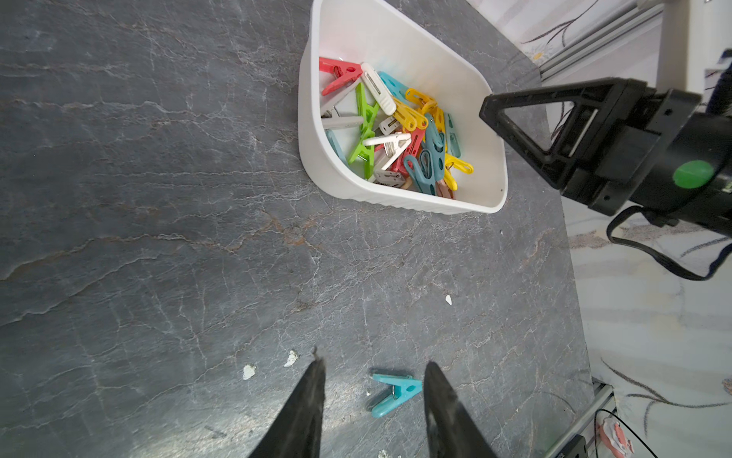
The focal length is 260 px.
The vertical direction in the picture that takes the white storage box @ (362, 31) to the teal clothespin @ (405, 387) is down.
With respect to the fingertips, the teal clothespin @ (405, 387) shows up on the right side of the frame.
